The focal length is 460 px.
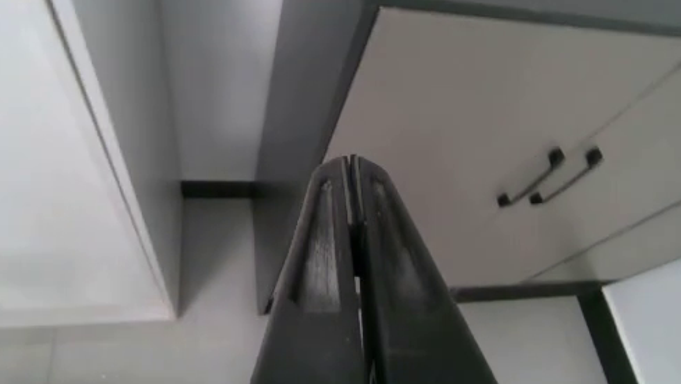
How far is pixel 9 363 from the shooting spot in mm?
808

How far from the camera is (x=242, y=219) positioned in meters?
1.056

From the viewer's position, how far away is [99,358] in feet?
2.820

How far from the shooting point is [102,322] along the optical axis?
0.866 metres

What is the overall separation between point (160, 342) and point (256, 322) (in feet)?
0.652

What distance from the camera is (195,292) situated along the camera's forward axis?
37.83 inches

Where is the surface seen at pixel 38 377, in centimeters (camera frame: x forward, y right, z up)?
(81.7, -57.2, -35.1)

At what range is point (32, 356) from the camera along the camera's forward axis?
822 millimetres

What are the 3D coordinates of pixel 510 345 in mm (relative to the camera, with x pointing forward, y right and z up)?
(1142, 418, -381)

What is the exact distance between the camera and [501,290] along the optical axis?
3.528 feet

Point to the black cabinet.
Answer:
(307,73)

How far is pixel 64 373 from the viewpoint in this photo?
2.733ft
